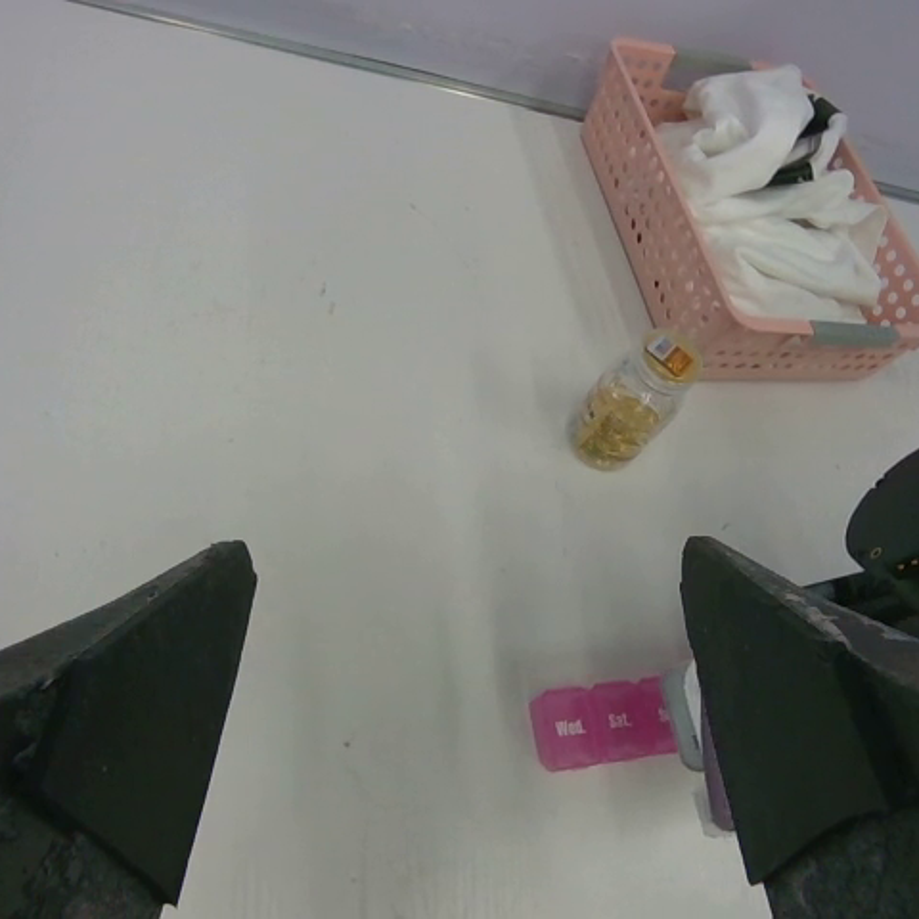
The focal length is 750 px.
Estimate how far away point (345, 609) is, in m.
0.392
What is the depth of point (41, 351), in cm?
40.8
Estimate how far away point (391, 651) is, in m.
0.388
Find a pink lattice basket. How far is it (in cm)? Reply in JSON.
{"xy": [741, 345], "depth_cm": 50.6}
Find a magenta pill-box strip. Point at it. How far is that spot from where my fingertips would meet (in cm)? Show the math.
Where the fingertips would meet: pixel (463, 554), depth ≈ 14.9 cm
Magenta pill-box strip: pixel (609, 722), depth ≈ 38.1 cm
Ahead = object depth - fingertip depth = 38.1 - 14.9 = 23.2 cm
Right of the fingertips ≈ 7.1 cm
Down from the fingertips ≈ 11.6 cm
Straight-line distance = √(ahead² + right² + down²) = √(23.2² + 7.1² + 11.6²) = 26.9 cm
